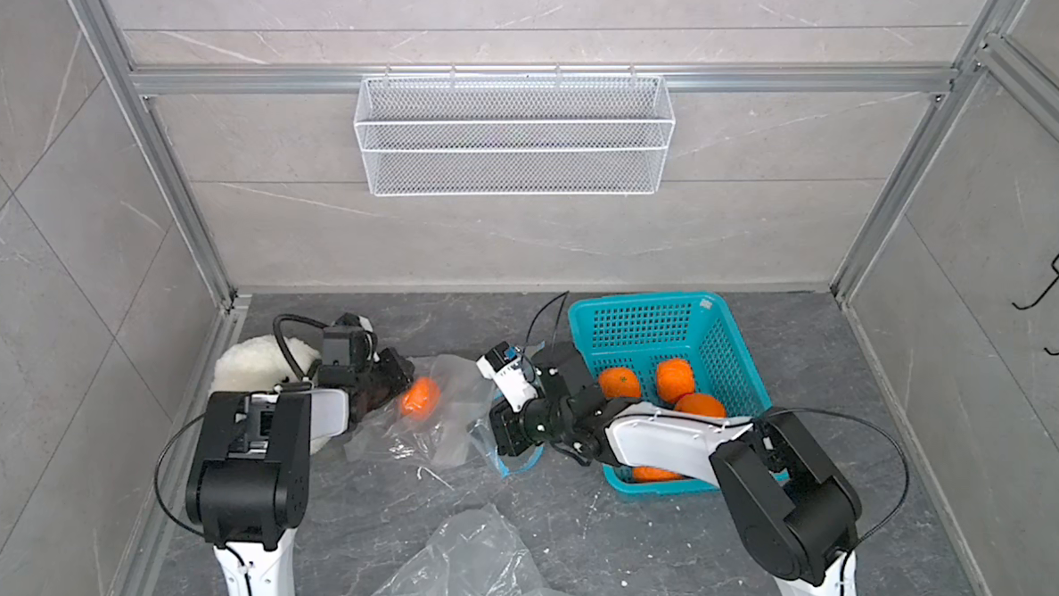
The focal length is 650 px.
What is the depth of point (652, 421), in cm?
69.9
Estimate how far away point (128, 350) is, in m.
0.961
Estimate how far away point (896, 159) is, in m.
1.060
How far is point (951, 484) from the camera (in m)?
1.019
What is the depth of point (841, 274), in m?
1.242
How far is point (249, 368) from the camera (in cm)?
85.7
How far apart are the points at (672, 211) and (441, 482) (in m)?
0.606
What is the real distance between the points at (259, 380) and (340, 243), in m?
0.400
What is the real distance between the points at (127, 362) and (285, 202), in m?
0.360
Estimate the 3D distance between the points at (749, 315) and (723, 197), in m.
0.231
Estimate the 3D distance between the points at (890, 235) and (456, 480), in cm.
86.2
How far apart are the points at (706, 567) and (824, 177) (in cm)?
66.4
